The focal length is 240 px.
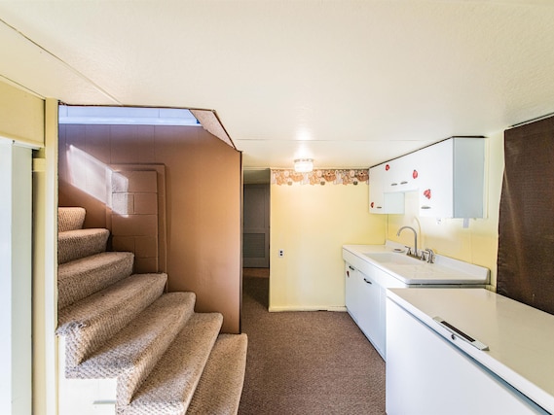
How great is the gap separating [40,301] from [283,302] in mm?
2659

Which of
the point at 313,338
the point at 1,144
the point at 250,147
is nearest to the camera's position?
the point at 1,144

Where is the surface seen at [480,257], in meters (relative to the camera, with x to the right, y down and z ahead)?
(1.57, 0.38, 1.89)

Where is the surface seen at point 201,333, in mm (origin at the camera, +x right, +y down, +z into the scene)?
(-651, 1080, 2041)

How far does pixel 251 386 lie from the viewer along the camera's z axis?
6.46 ft

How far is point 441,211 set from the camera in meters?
1.91

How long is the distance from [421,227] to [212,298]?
7.76 ft

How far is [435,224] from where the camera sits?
2396mm

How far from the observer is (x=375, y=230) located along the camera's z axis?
3.41m

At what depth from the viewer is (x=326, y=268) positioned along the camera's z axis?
342 centimetres

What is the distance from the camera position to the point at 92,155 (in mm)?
2428

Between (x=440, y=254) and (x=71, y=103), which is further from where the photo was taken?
(x=440, y=254)

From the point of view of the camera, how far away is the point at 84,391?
1.34 m

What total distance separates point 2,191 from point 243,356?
6.69 feet

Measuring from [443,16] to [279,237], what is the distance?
2913mm

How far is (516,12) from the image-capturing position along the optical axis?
2.08 ft

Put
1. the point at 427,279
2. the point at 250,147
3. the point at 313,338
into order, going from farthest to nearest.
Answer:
the point at 313,338 → the point at 250,147 → the point at 427,279

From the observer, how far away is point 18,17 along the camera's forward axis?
2.11 feet

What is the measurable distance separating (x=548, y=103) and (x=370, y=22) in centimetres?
125

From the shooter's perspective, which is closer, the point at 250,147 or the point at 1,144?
the point at 1,144

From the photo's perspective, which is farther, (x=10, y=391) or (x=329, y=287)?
(x=329, y=287)

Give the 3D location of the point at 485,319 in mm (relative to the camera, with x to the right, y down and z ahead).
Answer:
(1103, 593, 1297)

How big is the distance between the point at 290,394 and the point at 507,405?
146cm
